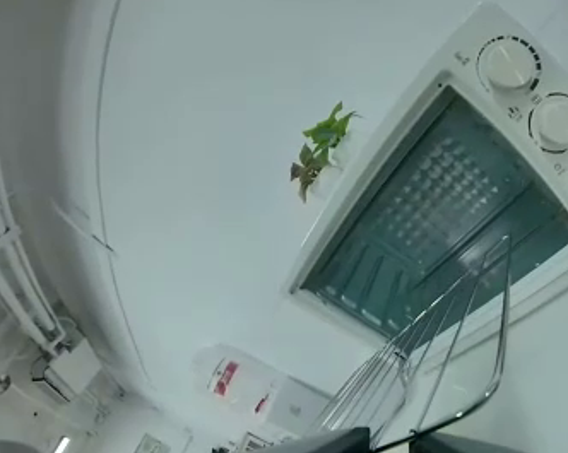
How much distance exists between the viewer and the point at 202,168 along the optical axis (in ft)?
3.149

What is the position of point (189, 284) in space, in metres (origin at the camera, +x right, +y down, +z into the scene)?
(-0.493, 0.274, 1.361)

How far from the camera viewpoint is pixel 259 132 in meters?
0.789

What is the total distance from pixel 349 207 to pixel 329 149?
136 mm

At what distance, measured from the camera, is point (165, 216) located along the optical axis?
119.7 centimetres

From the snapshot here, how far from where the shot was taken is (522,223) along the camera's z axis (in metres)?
0.297

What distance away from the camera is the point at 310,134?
0.383 m

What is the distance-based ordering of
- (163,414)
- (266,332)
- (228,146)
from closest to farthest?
1. (228,146)
2. (266,332)
3. (163,414)

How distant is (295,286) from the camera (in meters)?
0.380

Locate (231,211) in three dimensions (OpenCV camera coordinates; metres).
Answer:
(-0.182, -0.055, 0.972)

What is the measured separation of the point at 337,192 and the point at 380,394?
0.404m

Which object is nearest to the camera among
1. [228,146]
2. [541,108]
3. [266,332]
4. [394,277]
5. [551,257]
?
[541,108]

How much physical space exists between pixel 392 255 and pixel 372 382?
0.294 m

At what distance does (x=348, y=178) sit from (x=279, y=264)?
72.7 cm

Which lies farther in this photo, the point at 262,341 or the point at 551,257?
the point at 262,341

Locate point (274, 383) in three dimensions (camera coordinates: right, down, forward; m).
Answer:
(-0.104, 0.863, 1.320)

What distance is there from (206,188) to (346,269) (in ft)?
2.290

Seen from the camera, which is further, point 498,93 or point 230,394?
point 230,394

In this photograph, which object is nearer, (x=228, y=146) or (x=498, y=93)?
(x=498, y=93)

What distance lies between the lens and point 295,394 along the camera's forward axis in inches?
49.72

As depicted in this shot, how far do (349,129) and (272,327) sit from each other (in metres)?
1.023

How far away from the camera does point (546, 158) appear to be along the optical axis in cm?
15.6

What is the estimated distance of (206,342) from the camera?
1619 millimetres
